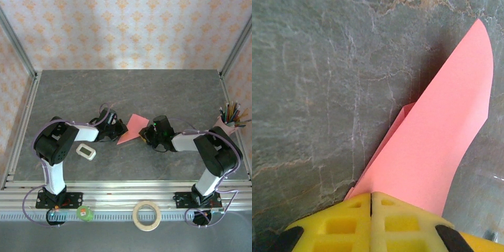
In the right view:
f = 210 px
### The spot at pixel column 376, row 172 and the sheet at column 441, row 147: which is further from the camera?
the sheet at column 441, row 147

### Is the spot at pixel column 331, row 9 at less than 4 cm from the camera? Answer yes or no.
no

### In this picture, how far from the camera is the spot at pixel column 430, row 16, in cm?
9.7 cm

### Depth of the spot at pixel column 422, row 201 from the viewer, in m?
0.137 m

